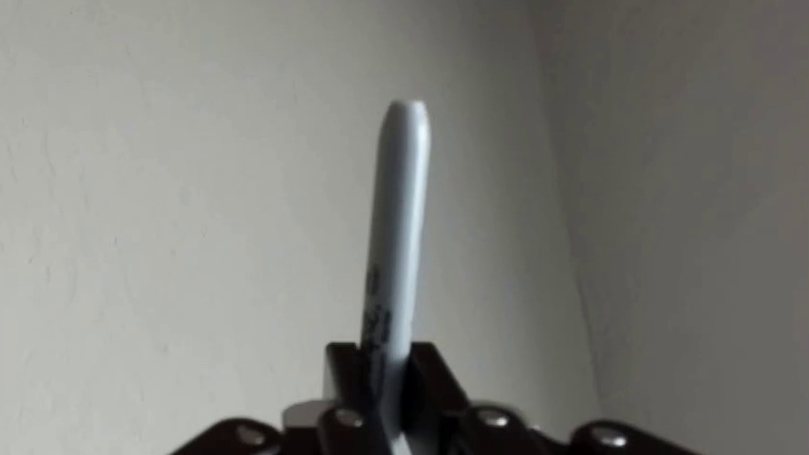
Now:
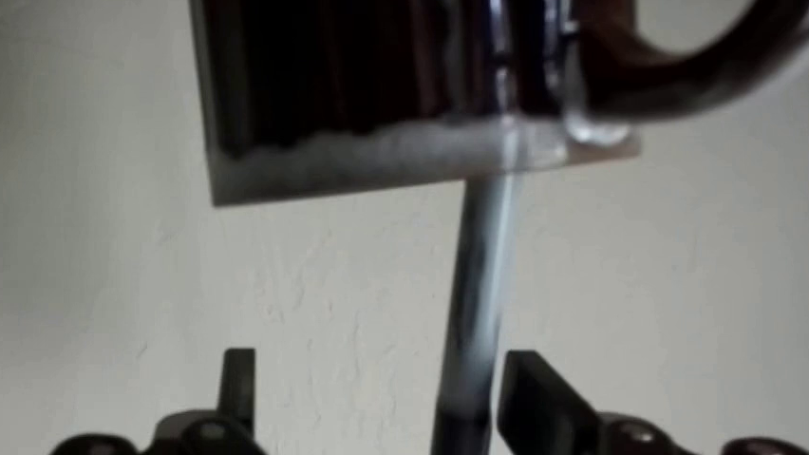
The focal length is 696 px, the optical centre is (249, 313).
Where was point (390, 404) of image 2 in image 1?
[83, 195]
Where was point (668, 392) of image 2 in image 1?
[297, 193]
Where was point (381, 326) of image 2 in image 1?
[66, 135]
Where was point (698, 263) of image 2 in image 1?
[300, 101]
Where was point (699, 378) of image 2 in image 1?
[317, 183]
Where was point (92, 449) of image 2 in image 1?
on the gripper
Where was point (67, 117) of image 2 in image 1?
out of view
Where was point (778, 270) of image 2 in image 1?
[357, 108]
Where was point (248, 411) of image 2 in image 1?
on the gripper
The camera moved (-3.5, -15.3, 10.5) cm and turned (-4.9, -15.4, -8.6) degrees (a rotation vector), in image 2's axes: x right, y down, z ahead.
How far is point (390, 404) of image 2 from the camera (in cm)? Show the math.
In image 1: (83, 195)
Lens distortion: small
With the camera's turn undone = (83, 195) rotated by (4.9, 15.4, 8.6) degrees = (295, 127)
Disparity in y = 127 - 404 = -277 px
Pixels from centre = 127 - 313 = -186 px
Depth = (focal length * move down - pixels from centre * move ahead) / disparity = (696 * (-15.3) - (-186) * 10.5) / (-277) = (-10648.8 - (-1953)) / (-277) = -8695.8 / (-277) = 31.4 cm
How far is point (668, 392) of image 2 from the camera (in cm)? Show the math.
In image 1: (297, 193)
Lens distortion: small
With the camera's turn undone = (297, 193) rotated by (4.9, 15.4, 8.6) degrees = (520, 145)
Disparity in y = 145 - 392 = -247 px
Pixels from centre = 145 - 313 = -168 px
Depth = (focal length * move down - pixels from centre * move ahead) / disparity = (696 * (-15.3) - (-168) * 10.5) / (-247) = (-10648.8 - (-1764)) / (-247) = -8884.8 / (-247) = 36.0 cm
